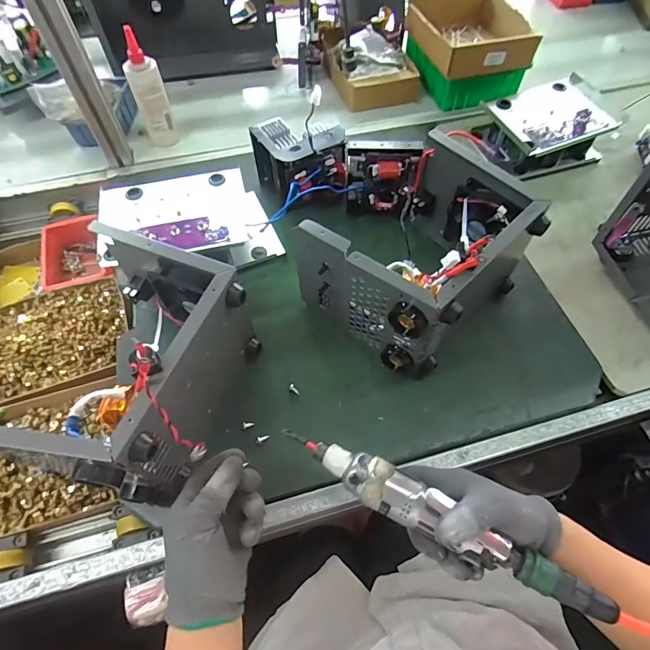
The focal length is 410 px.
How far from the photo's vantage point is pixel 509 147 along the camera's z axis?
0.72 metres

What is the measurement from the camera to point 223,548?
0.34 metres

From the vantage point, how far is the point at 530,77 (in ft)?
3.69

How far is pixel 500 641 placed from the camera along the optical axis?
0.36 meters

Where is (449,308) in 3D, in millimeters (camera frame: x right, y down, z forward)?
(122, -15, 397)

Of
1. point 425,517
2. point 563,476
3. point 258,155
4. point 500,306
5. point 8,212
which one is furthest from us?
point 563,476

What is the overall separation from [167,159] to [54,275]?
280 mm

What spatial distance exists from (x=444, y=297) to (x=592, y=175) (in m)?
0.55

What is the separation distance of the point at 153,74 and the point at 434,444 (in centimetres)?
71.4

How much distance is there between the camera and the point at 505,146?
73.1 centimetres

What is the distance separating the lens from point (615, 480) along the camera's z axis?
0.93m

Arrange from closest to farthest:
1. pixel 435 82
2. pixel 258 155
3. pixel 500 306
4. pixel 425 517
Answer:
1. pixel 425 517
2. pixel 500 306
3. pixel 258 155
4. pixel 435 82

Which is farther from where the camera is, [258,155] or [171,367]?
[258,155]

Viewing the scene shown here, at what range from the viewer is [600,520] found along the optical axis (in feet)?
3.46

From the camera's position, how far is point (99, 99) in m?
0.65

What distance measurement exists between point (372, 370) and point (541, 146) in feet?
1.61

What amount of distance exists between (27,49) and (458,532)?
41.00 inches

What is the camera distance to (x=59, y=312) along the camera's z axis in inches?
23.93

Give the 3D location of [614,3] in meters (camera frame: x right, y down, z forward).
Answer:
(0.684, -0.756, 0.978)

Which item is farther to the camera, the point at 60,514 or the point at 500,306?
the point at 500,306

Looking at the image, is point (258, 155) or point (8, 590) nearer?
point (8, 590)

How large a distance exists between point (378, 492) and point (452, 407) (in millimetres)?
174

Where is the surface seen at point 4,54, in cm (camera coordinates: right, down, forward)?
(-56.1, -47.2, 73.8)
